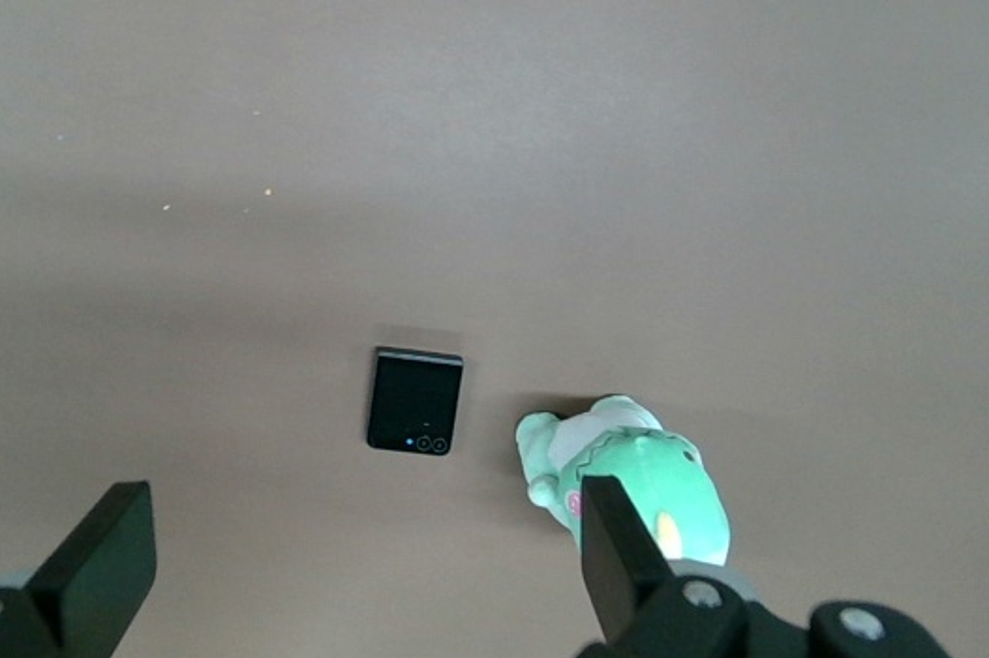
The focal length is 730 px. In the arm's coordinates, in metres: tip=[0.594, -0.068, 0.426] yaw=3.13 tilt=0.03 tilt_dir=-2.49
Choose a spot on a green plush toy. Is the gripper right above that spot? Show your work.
Green plush toy: at (618, 439)
Where the gripper would land: (384, 251)
Error right in the picture ≈ 0.152 m
Error up in the picture ≈ -0.111 m
Picture right, in the arm's axes = (cos(yaw), sin(yaw)) = (cos(3.13), sin(3.13)) = (-1.000, 0.012)
Picture up, in the arm's axes = (-sin(yaw), cos(yaw)) = (-0.012, -1.000)
Move = error right × picture right + error up × picture up = 0.152 × (-1.000, 0.012) + (-0.111) × (-0.012, -1.000) = (-0.151, 0.113) m
New position = tip + move = (0.594, -0.068) + (-0.151, 0.113) = (0.443, 0.045) m
Length of the move = √((-0.151)² + 0.113²) = 0.189 m
Lined up (within 0.02 m)? 0.189 ≥ 0.02, so no
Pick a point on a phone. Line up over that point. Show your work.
Phone: at (417, 385)
Where the gripper would land: (384, 251)
Error right in the picture ≈ 0.025 m
Error up in the picture ≈ -0.111 m
Picture right, in the arm's axes = (cos(yaw), sin(yaw)) = (cos(3.13), sin(3.13)) = (-1.000, 0.012)
Picture up, in the arm's axes = (-sin(yaw), cos(yaw)) = (-0.012, -1.000)
Move = error right × picture right + error up × picture up = 0.025 × (-1.000, 0.012) + (-0.111) × (-0.012, -1.000) = (-0.024, 0.111) m
New position = tip + move = (0.594, -0.068) + (-0.024, 0.111) = (0.570, 0.043) m
Length of the move = √((-0.024)² + 0.111²) = 0.114 m
Lined up before moving (within 0.02 m)? 0.114 ≥ 0.02, so no
